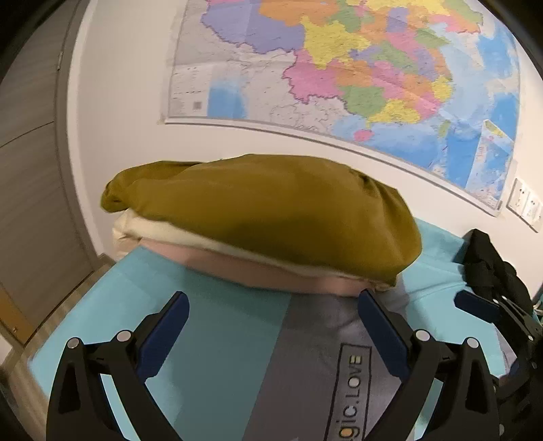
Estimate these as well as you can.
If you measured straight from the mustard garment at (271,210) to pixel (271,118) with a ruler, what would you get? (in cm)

28.6 centimetres.

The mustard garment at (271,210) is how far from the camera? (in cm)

21.0 centimetres.

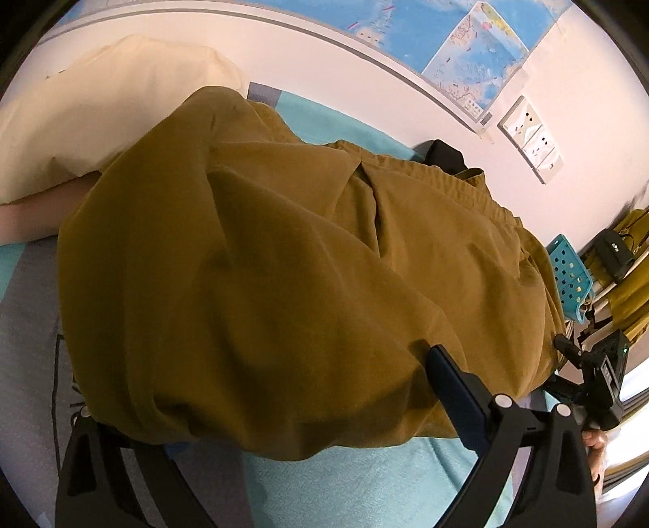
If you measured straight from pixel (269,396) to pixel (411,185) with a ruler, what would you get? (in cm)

16.9 centimetres.

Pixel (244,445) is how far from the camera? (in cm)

6.4 centimetres.

